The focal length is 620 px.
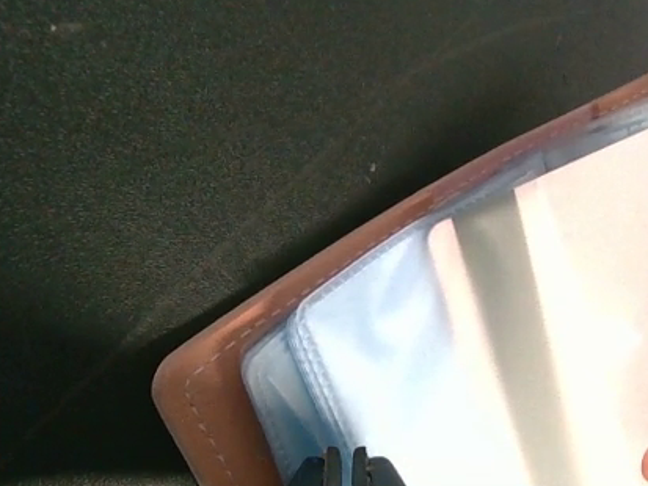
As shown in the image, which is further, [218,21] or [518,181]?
[518,181]

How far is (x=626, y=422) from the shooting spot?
0.123 m

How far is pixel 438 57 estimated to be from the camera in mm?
119

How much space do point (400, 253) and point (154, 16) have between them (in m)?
0.050

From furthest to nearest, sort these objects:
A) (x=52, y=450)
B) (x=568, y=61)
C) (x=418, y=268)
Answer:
(x=568, y=61) → (x=418, y=268) → (x=52, y=450)

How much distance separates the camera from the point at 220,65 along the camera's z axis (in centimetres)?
8.8

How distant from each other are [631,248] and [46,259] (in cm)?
10.1

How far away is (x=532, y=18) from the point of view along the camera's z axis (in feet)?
0.459

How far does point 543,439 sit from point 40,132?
0.330ft

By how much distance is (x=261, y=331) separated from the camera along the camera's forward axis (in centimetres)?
9.0

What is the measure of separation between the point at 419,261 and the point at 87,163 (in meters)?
0.053

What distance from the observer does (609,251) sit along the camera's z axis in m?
0.114

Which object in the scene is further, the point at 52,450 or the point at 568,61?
the point at 568,61

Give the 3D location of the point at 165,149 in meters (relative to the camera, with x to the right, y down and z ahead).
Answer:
(-0.021, -0.012, 0.083)

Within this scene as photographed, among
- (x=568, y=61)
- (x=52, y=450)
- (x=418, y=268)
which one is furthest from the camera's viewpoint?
(x=568, y=61)

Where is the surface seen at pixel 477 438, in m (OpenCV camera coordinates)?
(0.028, 0.036, 0.110)

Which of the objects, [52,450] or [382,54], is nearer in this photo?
[52,450]

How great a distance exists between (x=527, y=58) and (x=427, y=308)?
0.231 ft

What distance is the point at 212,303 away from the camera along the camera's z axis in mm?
89

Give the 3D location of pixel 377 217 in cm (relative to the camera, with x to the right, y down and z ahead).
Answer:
(0.9, -0.4, 10.7)

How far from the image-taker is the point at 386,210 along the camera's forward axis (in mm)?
108

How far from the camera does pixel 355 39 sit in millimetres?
105

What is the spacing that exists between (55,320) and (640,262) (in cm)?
10.3
